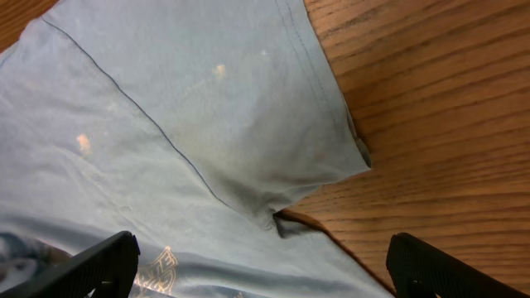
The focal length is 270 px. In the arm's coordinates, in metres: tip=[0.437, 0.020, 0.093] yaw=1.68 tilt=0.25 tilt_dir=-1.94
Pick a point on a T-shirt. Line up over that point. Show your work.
T-shirt: pixel (177, 127)
Going straight down, the gripper lands at: (295, 156)
Gap right in the image ~ -0.090 m
Gap up in the image ~ 0.014 m
Image right, in the arm's axes = (cos(yaw), sin(yaw)) = (cos(1.68), sin(1.68)) = (-0.109, 0.994)
Image up, in the arm's axes = (-sin(yaw), cos(yaw)) = (-0.994, -0.109)
Move = gap right * image right + gap up * image up = -0.090 * (-0.109, 0.994) + 0.014 * (-0.994, -0.109) = (-0.004, -0.091) m
Goal = tip + move = (0.437, 0.020) + (-0.004, -0.091) = (0.433, -0.071) m
Length of the move = sqrt((-0.004)**2 + (-0.091)**2) = 0.091 m
Lined up already (within 0.02 m)? 0.091 >= 0.02, so no
